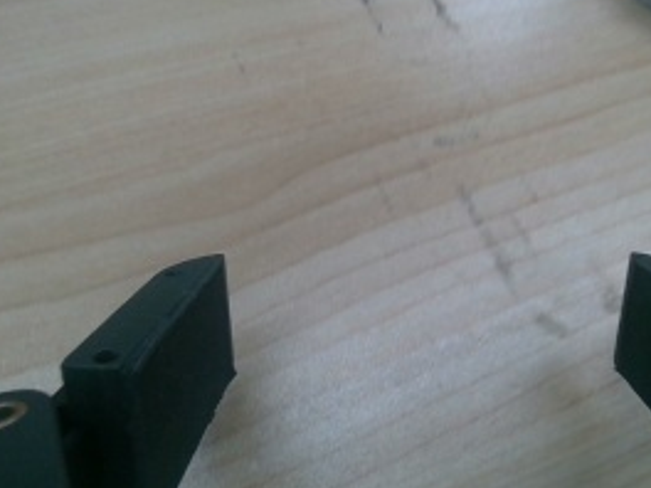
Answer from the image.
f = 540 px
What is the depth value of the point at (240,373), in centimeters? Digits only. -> 11.9
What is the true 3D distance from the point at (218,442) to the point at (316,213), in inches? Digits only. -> 2.3
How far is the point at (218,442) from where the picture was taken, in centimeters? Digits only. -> 11.2
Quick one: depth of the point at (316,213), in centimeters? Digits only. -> 13.5
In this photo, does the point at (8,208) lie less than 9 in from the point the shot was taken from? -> Yep
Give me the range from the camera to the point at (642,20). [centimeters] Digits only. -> 16.0
